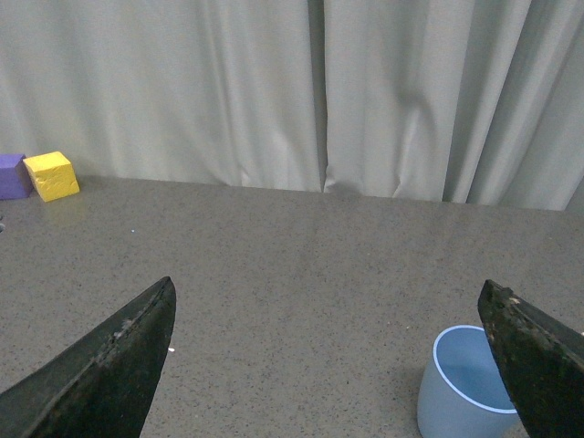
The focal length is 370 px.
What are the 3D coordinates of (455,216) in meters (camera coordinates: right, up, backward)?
(0.302, 0.014, -0.669)

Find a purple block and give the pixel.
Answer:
(12, 175)

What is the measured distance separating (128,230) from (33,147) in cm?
29.3

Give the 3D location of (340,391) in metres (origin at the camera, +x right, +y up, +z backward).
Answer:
(0.049, -0.165, -0.359)

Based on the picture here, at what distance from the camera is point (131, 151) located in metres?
0.683

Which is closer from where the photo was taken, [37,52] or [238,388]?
[238,388]

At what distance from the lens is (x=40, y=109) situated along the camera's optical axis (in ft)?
2.088

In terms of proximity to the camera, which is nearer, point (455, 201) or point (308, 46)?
point (308, 46)

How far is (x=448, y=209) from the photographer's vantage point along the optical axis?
0.691 meters

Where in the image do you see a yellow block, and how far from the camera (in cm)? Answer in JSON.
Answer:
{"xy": [50, 175], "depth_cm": 61.1}

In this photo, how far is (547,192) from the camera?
692 mm

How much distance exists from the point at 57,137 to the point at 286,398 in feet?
2.050

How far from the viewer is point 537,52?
559 millimetres

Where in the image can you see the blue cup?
(462, 385)

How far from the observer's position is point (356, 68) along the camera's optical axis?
1.867ft

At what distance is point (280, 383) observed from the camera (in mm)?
362

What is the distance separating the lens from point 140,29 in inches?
22.25

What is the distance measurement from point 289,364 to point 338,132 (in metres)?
0.397

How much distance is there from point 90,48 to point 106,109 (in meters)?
0.097

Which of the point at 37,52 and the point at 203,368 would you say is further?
the point at 37,52
